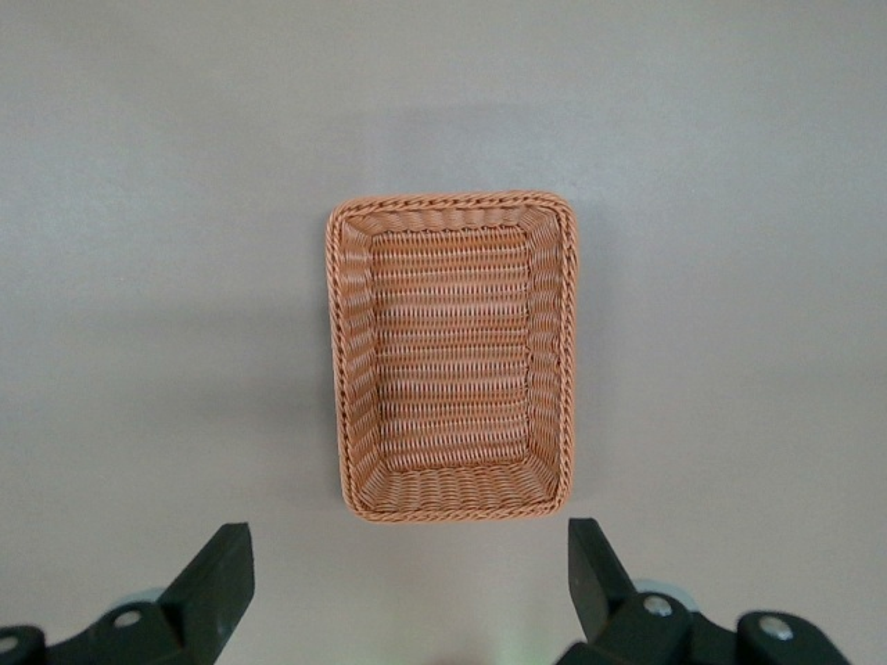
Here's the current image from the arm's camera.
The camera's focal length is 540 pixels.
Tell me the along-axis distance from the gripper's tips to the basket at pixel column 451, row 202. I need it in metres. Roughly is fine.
approximately 0.37 metres

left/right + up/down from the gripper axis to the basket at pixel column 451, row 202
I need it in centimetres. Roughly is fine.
right by 2 centimetres, up by 14 centimetres

